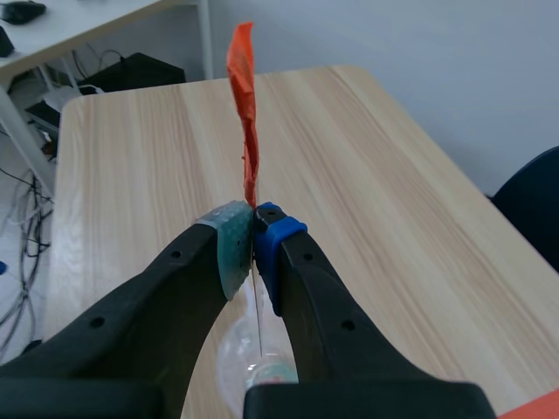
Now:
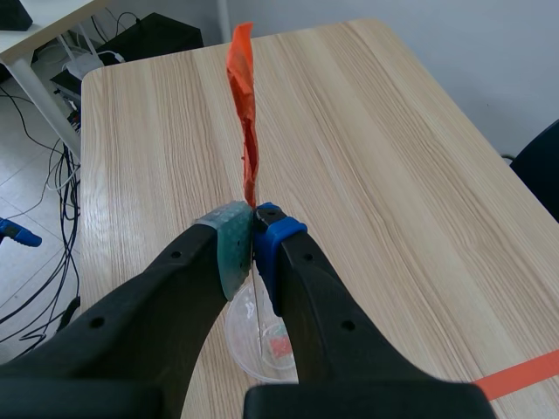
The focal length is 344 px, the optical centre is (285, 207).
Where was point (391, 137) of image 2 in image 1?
[378, 173]
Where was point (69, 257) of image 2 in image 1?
[26, 298]
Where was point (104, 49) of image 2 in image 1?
[85, 83]
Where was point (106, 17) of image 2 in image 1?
[87, 55]
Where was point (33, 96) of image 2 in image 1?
[6, 123]
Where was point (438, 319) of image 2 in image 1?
[437, 356]
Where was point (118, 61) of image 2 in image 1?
[99, 94]
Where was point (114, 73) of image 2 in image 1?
[98, 102]
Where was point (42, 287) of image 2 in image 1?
out of view
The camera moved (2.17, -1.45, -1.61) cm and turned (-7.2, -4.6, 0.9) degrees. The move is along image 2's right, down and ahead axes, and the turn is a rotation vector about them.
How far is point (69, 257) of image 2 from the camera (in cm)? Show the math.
In image 1: (26, 298)
Lens distortion: small
Corrected for the turn = (26, 298) rotated by (7.2, 4.6, -0.9) degrees = (73, 253)
Disparity in x = 73 − 69 = 4 px, too small to triangulate
Estimated depth ≈ 127.2 cm
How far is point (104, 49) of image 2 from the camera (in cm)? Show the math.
In image 1: (85, 83)
Lens distortion: small
Corrected for the turn = (85, 83) rotated by (7.2, 4.6, -0.9) degrees = (109, 41)
Disparity in y = 41 − 49 = -8 px, too small to triangulate
Estimated depth ≈ 104.4 cm
